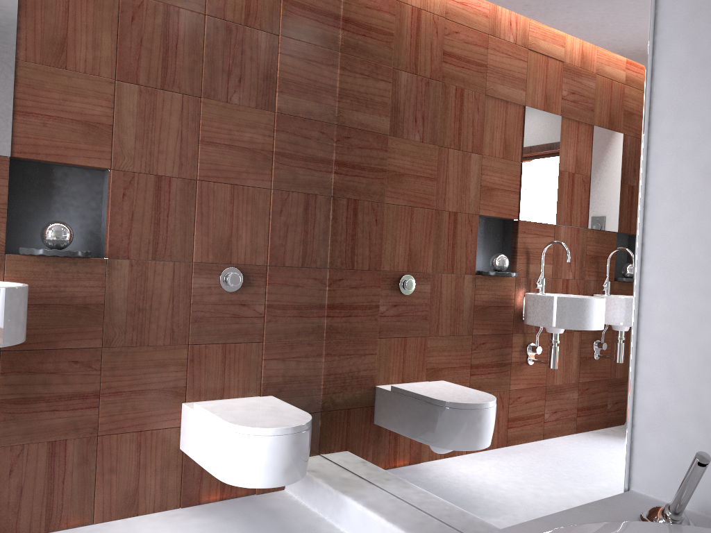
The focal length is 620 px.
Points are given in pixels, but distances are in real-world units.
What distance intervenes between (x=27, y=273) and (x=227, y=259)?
2.32 feet

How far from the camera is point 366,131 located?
8.27 feet

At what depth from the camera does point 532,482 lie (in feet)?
5.81

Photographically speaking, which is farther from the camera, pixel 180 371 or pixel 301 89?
pixel 301 89

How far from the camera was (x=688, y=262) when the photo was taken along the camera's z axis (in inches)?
57.2

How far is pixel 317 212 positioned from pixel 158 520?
136 centimetres

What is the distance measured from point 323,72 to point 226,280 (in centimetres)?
100

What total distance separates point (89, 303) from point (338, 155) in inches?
46.3

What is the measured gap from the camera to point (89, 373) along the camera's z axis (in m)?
2.17

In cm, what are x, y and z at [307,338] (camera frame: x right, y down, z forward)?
(-21, 31, 266)

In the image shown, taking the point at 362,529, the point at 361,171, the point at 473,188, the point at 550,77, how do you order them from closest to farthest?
the point at 550,77 → the point at 473,188 → the point at 362,529 → the point at 361,171

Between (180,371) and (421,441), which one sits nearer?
(421,441)

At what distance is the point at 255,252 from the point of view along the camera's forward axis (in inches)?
99.2

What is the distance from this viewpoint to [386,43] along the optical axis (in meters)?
2.43

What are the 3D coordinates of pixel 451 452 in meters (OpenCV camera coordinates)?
(0.32, 0.62, 2.04)

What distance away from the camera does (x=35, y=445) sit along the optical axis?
6.84ft

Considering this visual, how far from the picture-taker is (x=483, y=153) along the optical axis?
1.98 metres

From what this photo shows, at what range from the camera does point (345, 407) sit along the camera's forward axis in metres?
2.56

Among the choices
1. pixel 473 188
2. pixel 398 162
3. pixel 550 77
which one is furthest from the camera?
pixel 398 162

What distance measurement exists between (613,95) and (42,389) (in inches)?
78.8

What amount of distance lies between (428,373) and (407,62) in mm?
1154

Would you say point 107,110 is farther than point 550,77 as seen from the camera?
Yes

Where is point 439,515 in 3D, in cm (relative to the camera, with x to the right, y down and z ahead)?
(28, 84, 208)
